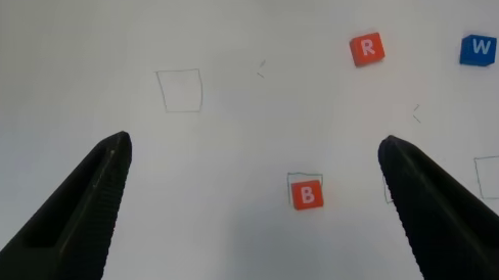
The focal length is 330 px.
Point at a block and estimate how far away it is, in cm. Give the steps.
Location: (480, 45)
Edge pixels: (462, 48), (495, 52)
Size in the image = √((495 − 462)² + (52 − 48)²) = 33 px
Real size ≈ 3.5 cm
Depth = focal length × real size / size in the image = 330 × 3.5 / 33 = 35.0 cm
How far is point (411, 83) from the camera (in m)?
0.38
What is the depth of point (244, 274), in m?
0.37
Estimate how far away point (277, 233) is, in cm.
37.1
